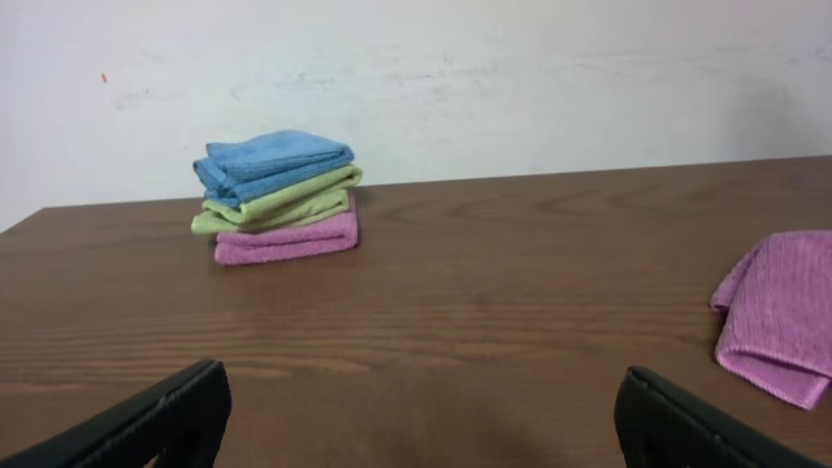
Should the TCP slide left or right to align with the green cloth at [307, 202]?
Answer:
left
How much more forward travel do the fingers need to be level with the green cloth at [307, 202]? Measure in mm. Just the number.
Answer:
377
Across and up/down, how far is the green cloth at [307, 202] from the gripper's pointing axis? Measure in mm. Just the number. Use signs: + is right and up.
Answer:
-128, -106
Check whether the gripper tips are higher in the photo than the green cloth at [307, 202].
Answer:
no
